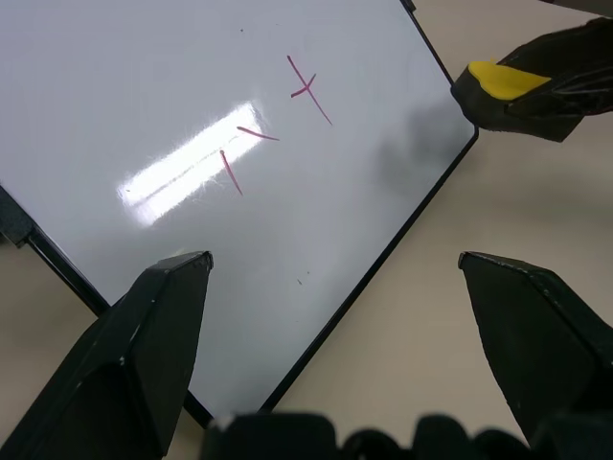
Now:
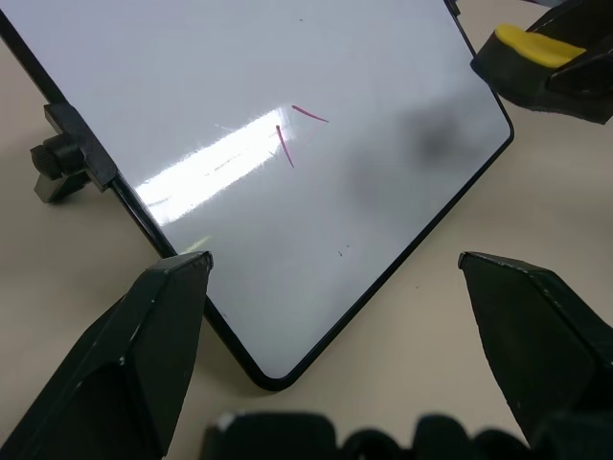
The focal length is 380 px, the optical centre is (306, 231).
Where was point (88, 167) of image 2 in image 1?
moved
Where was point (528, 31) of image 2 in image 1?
moved
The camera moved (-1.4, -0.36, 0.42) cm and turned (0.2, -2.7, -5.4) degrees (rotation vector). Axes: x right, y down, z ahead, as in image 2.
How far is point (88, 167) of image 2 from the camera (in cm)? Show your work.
In image 1: it moved, so can't triangulate
Estimated depth: about 13.8 cm
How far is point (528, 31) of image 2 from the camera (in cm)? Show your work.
In image 1: it moved, so can't triangulate
Estimated depth: about 16.7 cm
